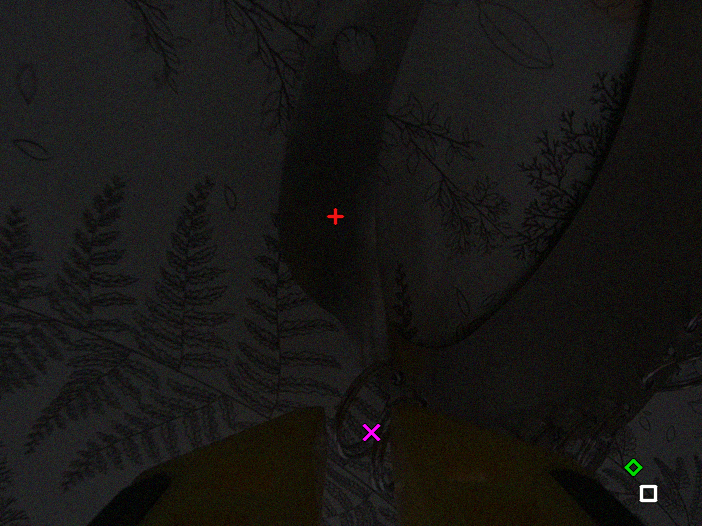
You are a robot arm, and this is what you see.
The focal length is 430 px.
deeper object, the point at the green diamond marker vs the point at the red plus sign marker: point at the green diamond marker
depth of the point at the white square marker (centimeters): 13
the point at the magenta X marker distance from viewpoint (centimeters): 11
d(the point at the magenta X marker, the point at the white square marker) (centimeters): 9
